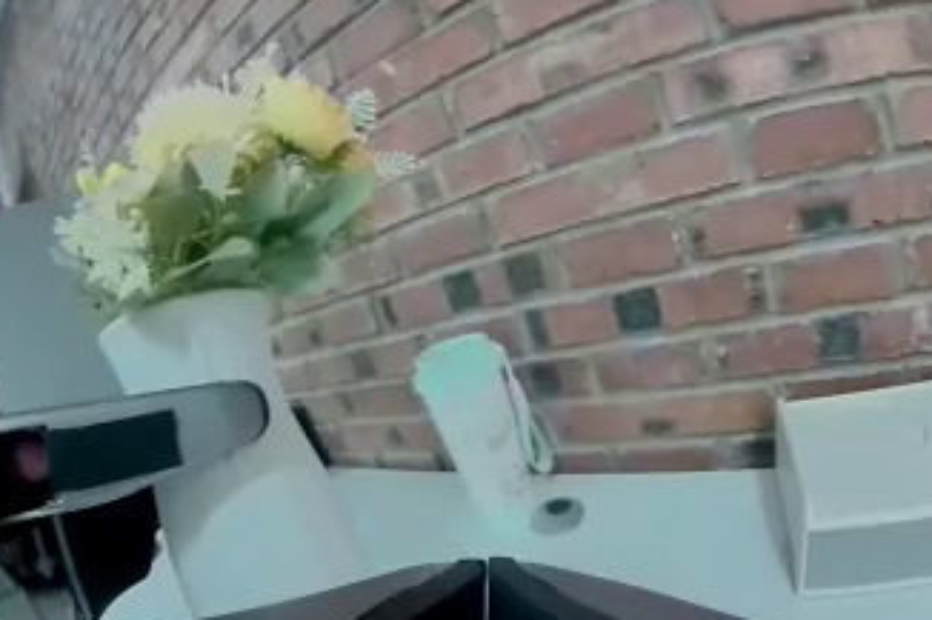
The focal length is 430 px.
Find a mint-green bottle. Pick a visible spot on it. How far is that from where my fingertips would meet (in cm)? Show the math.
Where the fingertips would meet: pixel (449, 558), depth ≈ 10.7 cm
Mint-green bottle: pixel (476, 415), depth ≈ 40.1 cm
Forward = object depth - fingertip depth = 40.1 - 10.7 = 29.4 cm
Right of the fingertips ≈ 0.7 cm
Down from the fingertips ≈ 0.3 cm
Distance = √(forward² + right² + down²) = √(29.4² + 0.7² + 0.3²) = 29.4 cm
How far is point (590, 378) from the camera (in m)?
0.442
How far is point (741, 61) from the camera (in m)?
0.268
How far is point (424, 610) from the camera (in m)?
0.081
